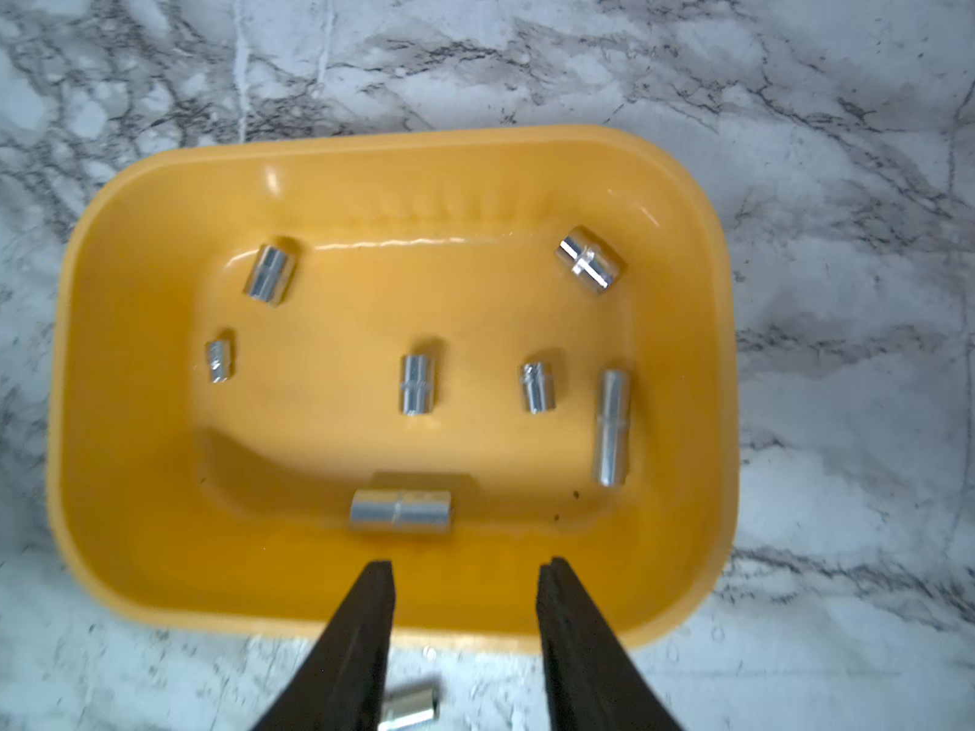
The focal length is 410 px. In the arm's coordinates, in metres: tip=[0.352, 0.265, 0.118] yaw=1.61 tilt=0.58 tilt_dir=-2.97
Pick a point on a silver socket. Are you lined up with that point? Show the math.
Silver socket: pixel (612, 427)
Going straight down, the gripper lands at: (488, 495)
Gap right in the image: about 0.055 m
Gap up in the image: about 0.032 m
Image right, in the arm's axes = (cos(yaw), sin(yaw)) = (cos(1.61), sin(1.61)) = (-0.039, 0.999)
Image up, in the arm's axes = (-sin(yaw), cos(yaw)) = (-0.999, -0.039)
Move = gap right * image right + gap up * image up = 0.055 * (-0.039, 0.999) + 0.032 * (-0.999, -0.039) = (-0.034, 0.054) m
Target = tip + move = (0.352, 0.265) + (-0.034, 0.054) = (0.318, 0.319) m
Length of the move = sqrt((-0.034)^2 + 0.054^2) = 0.064 m
Lined up (within 0.02 m)? 0.064 >= 0.02, so no
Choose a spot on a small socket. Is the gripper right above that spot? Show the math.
Small socket: pixel (275, 265)
Going straight down, the gripper lands at: (488, 495)
Gap right in the image: about -0.102 m
Gap up in the image: about 0.102 m
Image right, in the arm's axes = (cos(yaw), sin(yaw)) = (cos(1.61), sin(1.61)) = (-0.039, 0.999)
Image up, in the arm's axes = (-sin(yaw), cos(yaw)) = (-0.999, -0.039)
Move = gap right * image right + gap up * image up = -0.102 * (-0.039, 0.999) + 0.102 * (-0.999, -0.039) = (-0.098, -0.106) m
Target = tip + move = (0.352, 0.265) + (-0.098, -0.106) = (0.254, 0.159) m
Length of the move = sqrt((-0.098)^2 + (-0.106)^2) = 0.144 m
Lined up (within 0.02 m)? 0.144 >= 0.02, so no
